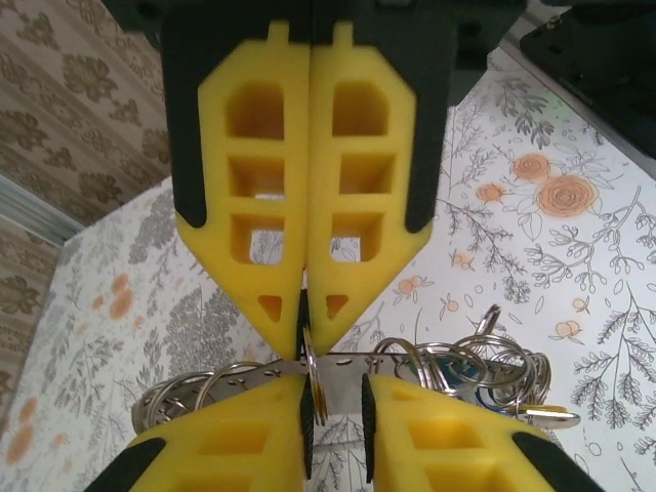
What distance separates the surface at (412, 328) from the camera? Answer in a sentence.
The surface at (412, 328) sits 30.4 cm from the camera.
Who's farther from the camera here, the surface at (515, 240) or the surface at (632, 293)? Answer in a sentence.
Between the surface at (515, 240) and the surface at (632, 293), the one lying at greater depth is the surface at (515, 240).
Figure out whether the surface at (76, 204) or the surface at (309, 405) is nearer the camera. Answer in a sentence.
Comparing the surface at (309, 405) with the surface at (76, 204), the nearer to the camera is the surface at (309, 405).
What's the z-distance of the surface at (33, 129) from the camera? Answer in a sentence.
The distance from the camera to the surface at (33, 129) is 58.9 cm.
